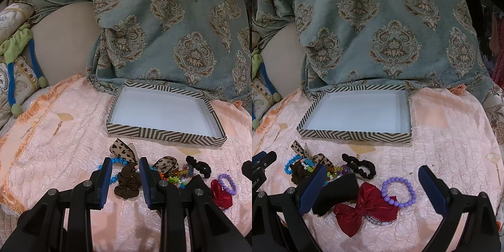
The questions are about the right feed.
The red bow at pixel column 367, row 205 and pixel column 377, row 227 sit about 47 millimetres from each other.
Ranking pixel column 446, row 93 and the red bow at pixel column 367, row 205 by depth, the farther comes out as pixel column 446, row 93.
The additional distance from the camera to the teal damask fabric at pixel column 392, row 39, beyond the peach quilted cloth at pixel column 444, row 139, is 111 millimetres.
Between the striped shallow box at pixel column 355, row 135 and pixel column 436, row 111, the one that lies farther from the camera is pixel column 436, row 111.
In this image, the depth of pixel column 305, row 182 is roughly 71 millimetres.
